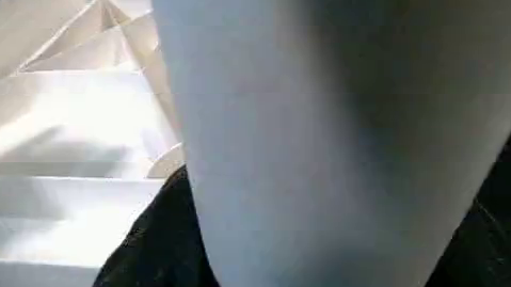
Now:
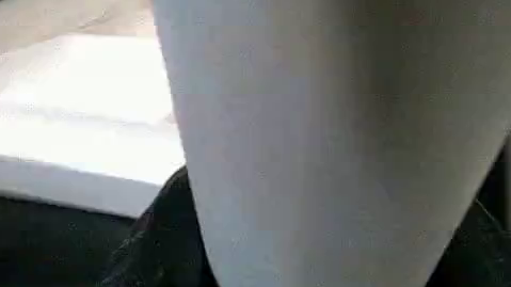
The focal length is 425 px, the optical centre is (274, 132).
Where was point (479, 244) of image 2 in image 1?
on the gripper
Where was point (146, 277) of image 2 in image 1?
on the gripper
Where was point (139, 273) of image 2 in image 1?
on the gripper
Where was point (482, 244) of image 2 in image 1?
on the gripper
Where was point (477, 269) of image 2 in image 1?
on the gripper
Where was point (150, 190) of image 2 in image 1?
hidden
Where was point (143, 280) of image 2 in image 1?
on the gripper
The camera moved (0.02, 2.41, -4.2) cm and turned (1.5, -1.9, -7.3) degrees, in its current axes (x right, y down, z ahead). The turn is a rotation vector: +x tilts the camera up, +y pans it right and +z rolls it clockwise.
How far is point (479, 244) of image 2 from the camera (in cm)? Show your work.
Same point in image 1: it moves with the camera, so can't triangulate
Depth by eye ≈ 7.2 cm
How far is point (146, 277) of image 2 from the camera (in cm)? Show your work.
Same point in image 1: it moves with the camera, so can't triangulate
Depth by eye ≈ 6.5 cm
